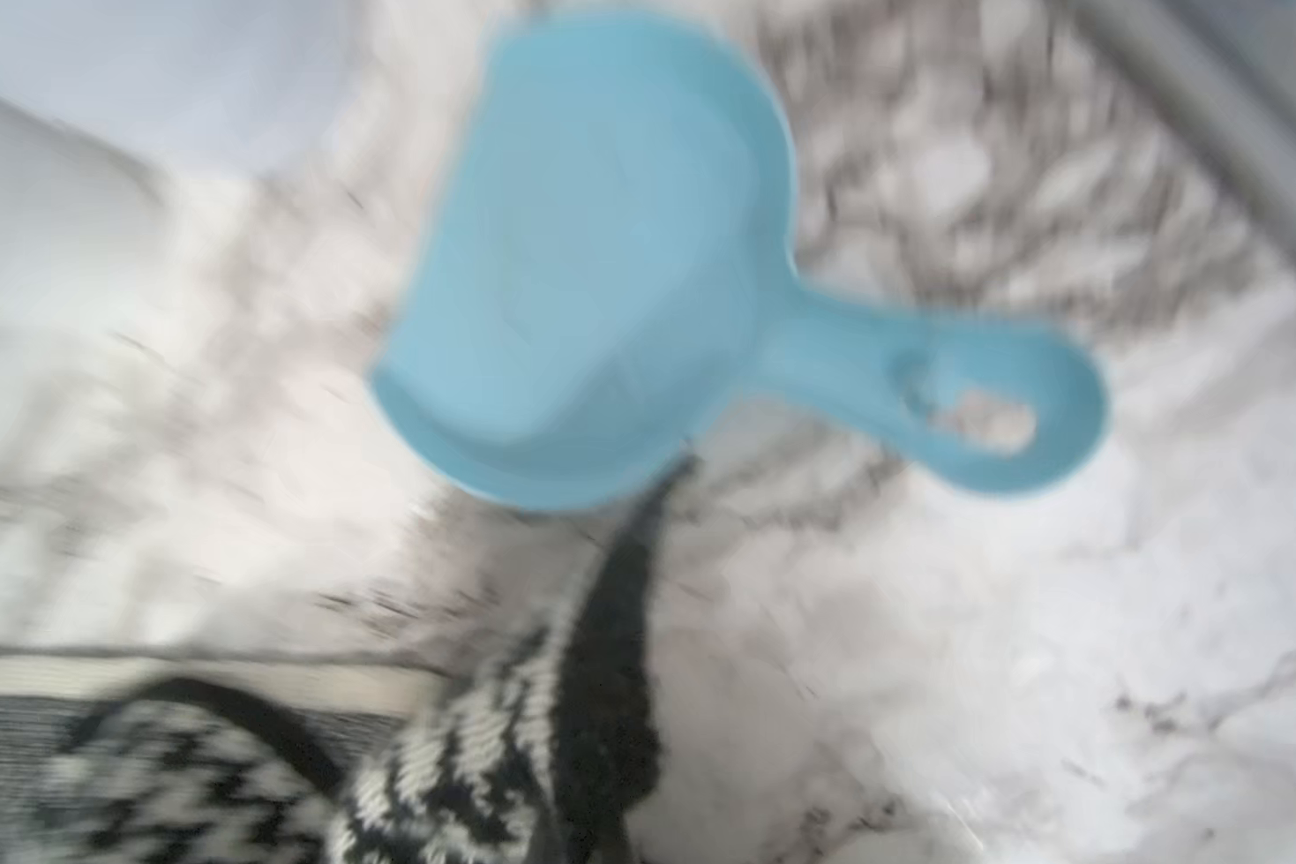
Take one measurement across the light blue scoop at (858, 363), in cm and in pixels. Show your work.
Real span: about 20.2 cm
Edges: (441, 207), (1089, 450)
Span in the image = sqrt((1089 - 441)^2 + (450 - 207)^2) = 692 px
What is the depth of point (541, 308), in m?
0.205
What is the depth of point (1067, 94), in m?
0.163
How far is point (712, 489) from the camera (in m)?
0.190
